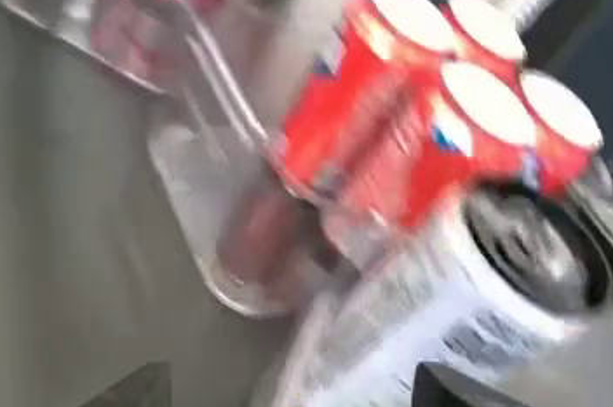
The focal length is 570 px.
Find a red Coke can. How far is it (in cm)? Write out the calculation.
Location: (457, 140)
Endpoints: (328, 211), (518, 97)
Apparent size = √((518 − 328)² + (211 − 97)²) = 222 px
True size ≈ 11.8 cm
Distance = focal length × true size ÷ apparent size = 570 × 11.8 ÷ 222 = 30.3 cm
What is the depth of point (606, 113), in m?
1.37
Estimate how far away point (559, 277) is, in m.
0.17
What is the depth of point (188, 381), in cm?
28.2
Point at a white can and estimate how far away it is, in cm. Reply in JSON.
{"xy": [448, 308], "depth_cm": 16.5}
